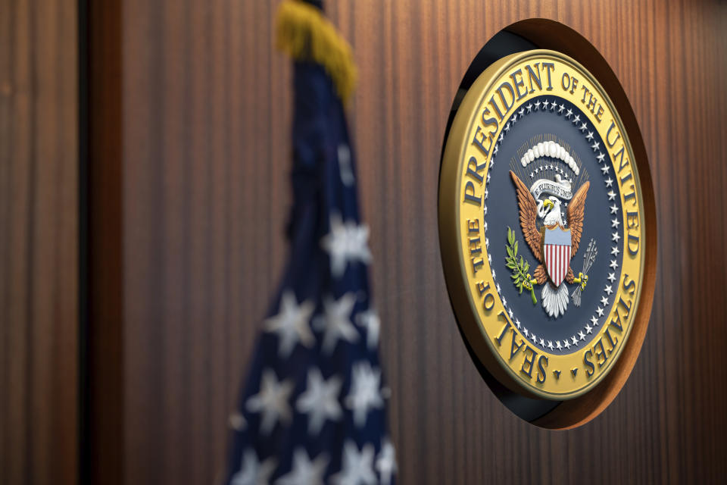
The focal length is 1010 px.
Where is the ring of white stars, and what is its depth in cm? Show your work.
Location: (562, 172)
Endpoints: (555, 99), (569, 349)
Size in pixels = √((569 − 555)² + (349 − 99)²) = 250 px
Actual size ≈ 45.7 cm
Depth = focal length × actual size ÷ size in pixels = 1010 × 45.7 ÷ 250 = 184.6 cm
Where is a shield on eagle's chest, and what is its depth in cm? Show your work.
Location: (556, 254)
Endpoints: (556, 227), (556, 286)
Size in pixels = 286 − 227 = 59 px
Actual size ≈ 10.3 cm
Depth = focal length × actual size ÷ size in pixels = 1010 × 10.3 ÷ 59 = 176.3 cm
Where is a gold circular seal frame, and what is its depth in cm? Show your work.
Location: (469, 228)
Endpoints: (520, 52), (547, 398)
Size in pixels = √((547 − 520)² + (398 − 52)²) = 347 px
Actual size ≈ 58.2 cm
Depth = focal length × actual size ÷ size in pixels = 1010 × 58.2 ÷ 347 = 169.4 cm
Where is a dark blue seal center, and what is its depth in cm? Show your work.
Location: (556, 184)
Endpoints: (547, 95), (567, 352)
Size in pixels = √((567 − 547)² + (352 − 95)²) = 258 px
Actual size ≈ 46.0 cm
Depth = focal length × actual size ÷ size in pixels = 1010 × 46.0 ÷ 258 = 180.1 cm
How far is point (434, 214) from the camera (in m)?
1.580
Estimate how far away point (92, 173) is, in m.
1.318
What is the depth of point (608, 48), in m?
1.938
